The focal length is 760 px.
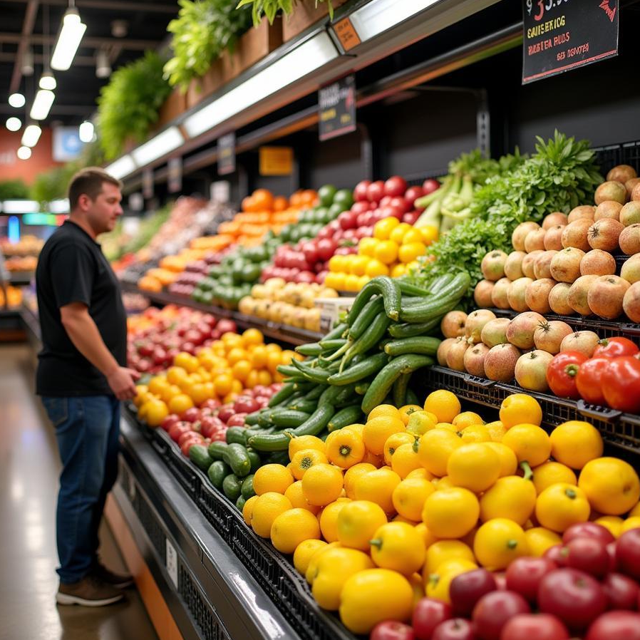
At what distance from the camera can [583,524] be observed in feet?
4.96

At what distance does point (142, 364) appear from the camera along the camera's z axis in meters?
5.37

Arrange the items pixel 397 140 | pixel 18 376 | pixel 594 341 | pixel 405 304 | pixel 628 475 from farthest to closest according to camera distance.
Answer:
pixel 18 376, pixel 397 140, pixel 405 304, pixel 594 341, pixel 628 475

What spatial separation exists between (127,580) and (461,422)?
7.84 ft

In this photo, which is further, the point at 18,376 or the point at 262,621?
the point at 18,376

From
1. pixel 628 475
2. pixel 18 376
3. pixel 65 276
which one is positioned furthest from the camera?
pixel 18 376

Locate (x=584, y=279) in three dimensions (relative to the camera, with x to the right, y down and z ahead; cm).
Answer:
(74, -11, 213)

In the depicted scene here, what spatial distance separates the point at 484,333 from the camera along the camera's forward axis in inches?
94.2

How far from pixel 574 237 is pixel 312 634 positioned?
1.43 metres

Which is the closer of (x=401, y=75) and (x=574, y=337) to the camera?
(x=574, y=337)

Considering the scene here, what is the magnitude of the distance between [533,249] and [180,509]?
1.59 meters

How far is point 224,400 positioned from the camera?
4.21 metres

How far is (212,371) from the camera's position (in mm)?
4437

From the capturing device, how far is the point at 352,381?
108 inches

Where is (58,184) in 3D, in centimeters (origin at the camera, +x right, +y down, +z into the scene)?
(-542, -280, 1560)

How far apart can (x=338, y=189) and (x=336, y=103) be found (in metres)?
2.11

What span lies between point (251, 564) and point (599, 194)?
1.63m

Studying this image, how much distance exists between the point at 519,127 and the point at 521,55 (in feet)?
1.07

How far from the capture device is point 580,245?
2381mm

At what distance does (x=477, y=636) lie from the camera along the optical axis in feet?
4.46

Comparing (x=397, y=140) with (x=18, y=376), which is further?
(x=18, y=376)

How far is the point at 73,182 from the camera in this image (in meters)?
3.65

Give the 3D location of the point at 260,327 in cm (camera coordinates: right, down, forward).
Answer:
(-37, 5, 473)
